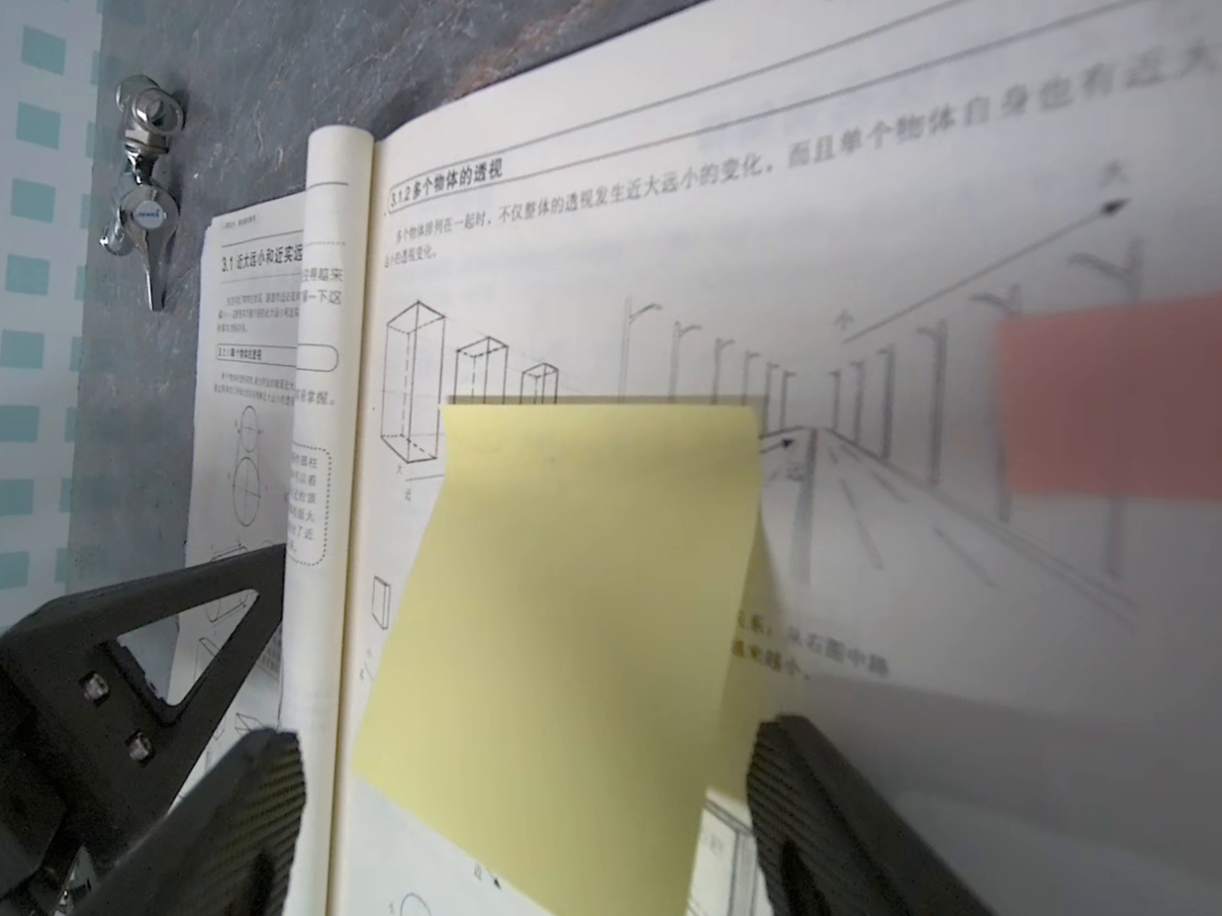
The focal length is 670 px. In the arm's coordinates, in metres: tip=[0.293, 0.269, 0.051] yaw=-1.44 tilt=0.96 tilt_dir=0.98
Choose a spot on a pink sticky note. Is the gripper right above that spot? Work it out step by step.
Pink sticky note: at (1196, 383)
Spot straight below the gripper: (627, 740)
Gap right in the image ~ 0.070 m
Gap up in the image ~ 0.050 m
Image right, in the arm's axes = (cos(yaw), sin(yaw)) = (cos(-1.44), sin(-1.44)) = (0.130, -0.991)
Image up, in the arm's axes = (-sin(yaw), cos(yaw)) = (0.991, 0.130)
Move = gap right * image right + gap up * image up = 0.070 * (0.130, -0.991) + 0.050 * (0.991, 0.130) = (0.059, -0.063) m
New position = tip + move = (0.293, 0.269) + (0.059, -0.063) = (0.352, 0.206) m
Length of the move = sqrt(0.059**2 + (-0.063)**2) = 0.086 m
Lined up (within 0.02 m)? 0.086 >= 0.02, so no
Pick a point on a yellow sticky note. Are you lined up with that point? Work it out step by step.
Yellow sticky note: at (536, 737)
Spot straight below the gripper: (627, 740)
Gap right in the image ~ -0.019 m
Gap up in the image ~ -0.004 m
Image right, in the arm's axes = (cos(yaw), sin(yaw)) = (cos(-1.44), sin(-1.44)) = (0.130, -0.991)
Image up, in the arm's axes = (-sin(yaw), cos(yaw)) = (0.991, 0.130)
Move = gap right * image right + gap up * image up = -0.019 * (0.130, -0.991) + (-0.004) * (0.991, 0.130) = (-0.006, 0.018) m
New position = tip + move = (0.293, 0.269) + (-0.006, 0.018) = (0.287, 0.287) m
Length of the move = sqrt((-0.006)**2 + 0.018**2) = 0.019 m
Lined up (within 0.02 m)? 0.019 < 0.02, so yes
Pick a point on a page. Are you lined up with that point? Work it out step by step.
Page: at (1065, 99)
Spot straight below the gripper: (627, 740)
Gap right in the image ~ 0.060 m
Gap up in the image ~ 0.084 m
Image right, in the arm's axes = (cos(yaw), sin(yaw)) = (cos(-1.44), sin(-1.44)) = (0.130, -0.991)
Image up, in the arm's axes = (-sin(yaw), cos(yaw)) = (0.991, 0.130)
Move = gap right * image right + gap up * image up = 0.060 * (0.130, -0.991) + 0.084 * (0.991, 0.130) = (0.091, -0.049) m
New position = tip + move = (0.293, 0.269) + (0.091, -0.049) = (0.384, 0.220) m
Length of the move = sqrt(0.091**2 + (-0.049)**2) = 0.103 m
Lined up (within 0.02 m)? 0.103 >= 0.02, so no
